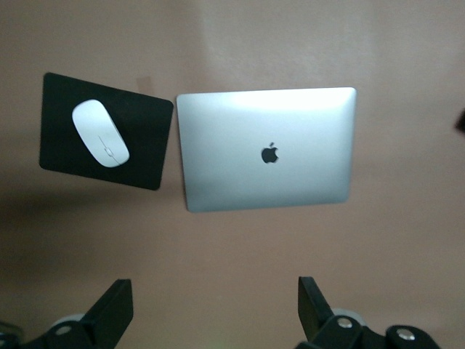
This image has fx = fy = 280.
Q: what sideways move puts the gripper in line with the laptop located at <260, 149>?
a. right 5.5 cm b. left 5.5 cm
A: a
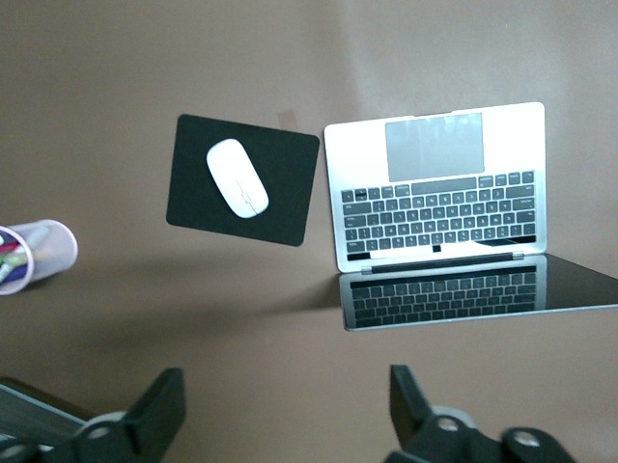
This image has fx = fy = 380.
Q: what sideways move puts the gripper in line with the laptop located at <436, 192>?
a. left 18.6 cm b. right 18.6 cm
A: b
